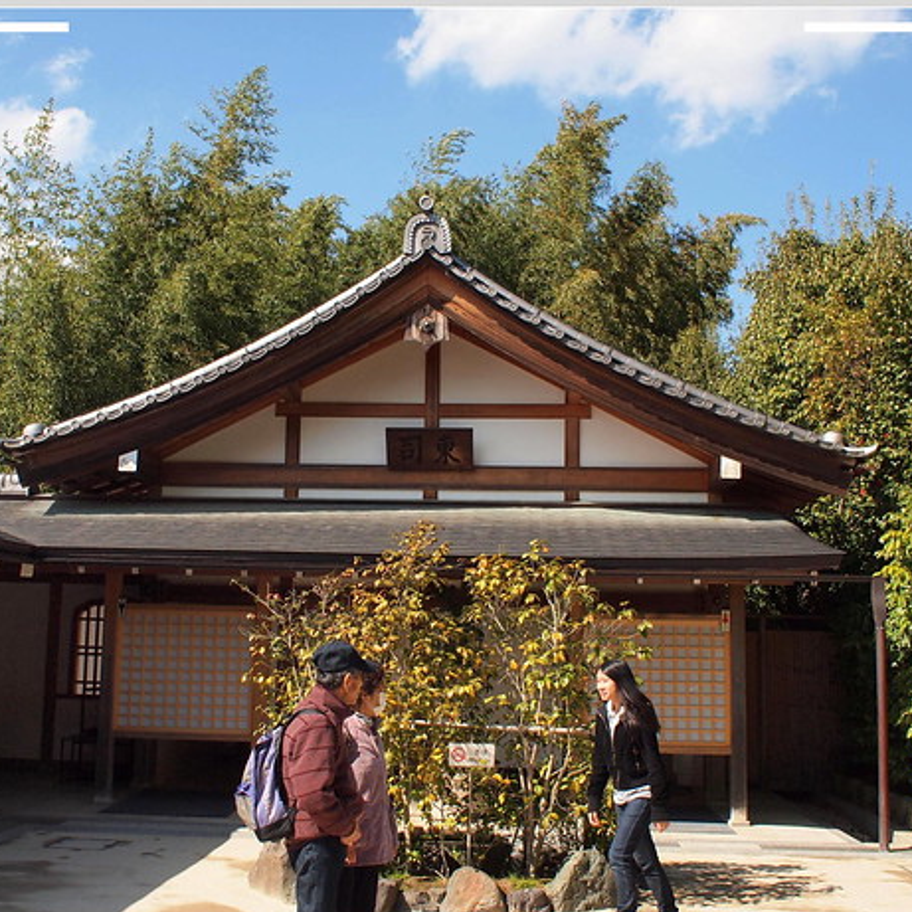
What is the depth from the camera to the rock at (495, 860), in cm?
808.6
